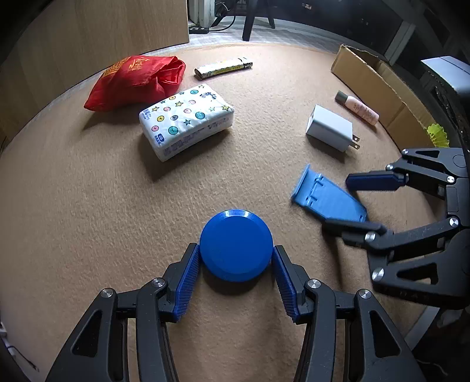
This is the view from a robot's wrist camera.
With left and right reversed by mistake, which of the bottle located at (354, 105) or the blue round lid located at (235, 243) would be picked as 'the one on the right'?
the blue round lid
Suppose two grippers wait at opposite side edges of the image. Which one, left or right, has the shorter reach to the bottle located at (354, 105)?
right
